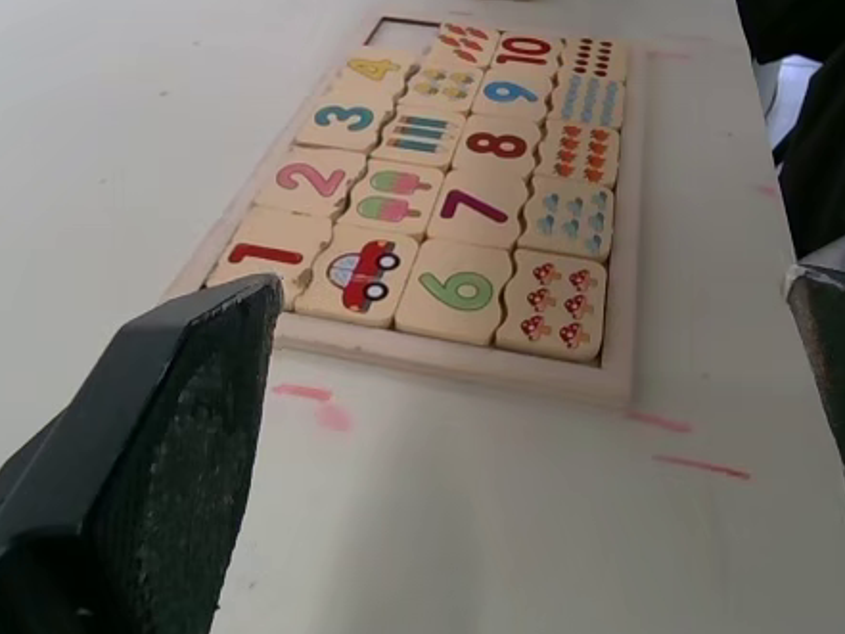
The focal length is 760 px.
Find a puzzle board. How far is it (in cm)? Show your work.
Location: (441, 209)
Edges: (261, 163), (639, 226)
Span in the image = sqrt((639 - 261)^2 + (226 - 163)^2) = 383 px
Physical span ≈ 12.8 cm
Depth = focal length * physical span / span in the image = 760 * 12.8 / 383 = 25.4 cm
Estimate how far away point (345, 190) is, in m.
0.249
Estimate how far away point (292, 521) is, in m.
0.166
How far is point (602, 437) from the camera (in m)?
0.186
